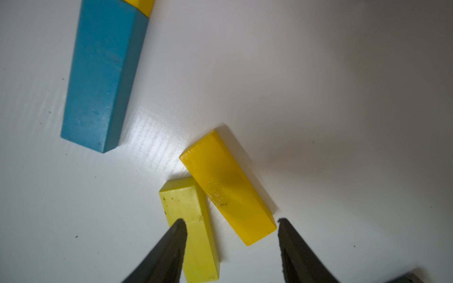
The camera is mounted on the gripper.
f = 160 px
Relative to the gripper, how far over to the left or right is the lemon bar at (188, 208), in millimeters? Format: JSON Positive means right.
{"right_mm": -32}
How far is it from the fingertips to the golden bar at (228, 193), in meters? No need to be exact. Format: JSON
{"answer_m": 0.03}
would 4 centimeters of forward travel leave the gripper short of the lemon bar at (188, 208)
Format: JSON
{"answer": false}
